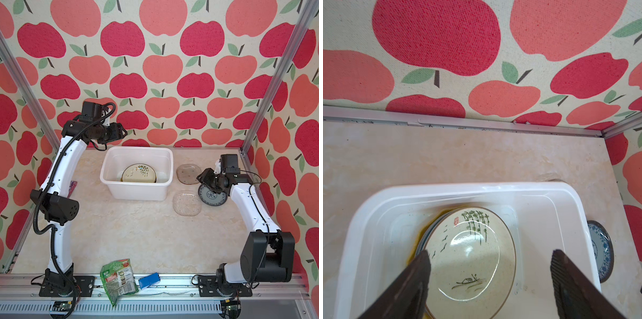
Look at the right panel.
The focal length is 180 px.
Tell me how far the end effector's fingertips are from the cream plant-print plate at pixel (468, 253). Approx. 268 mm
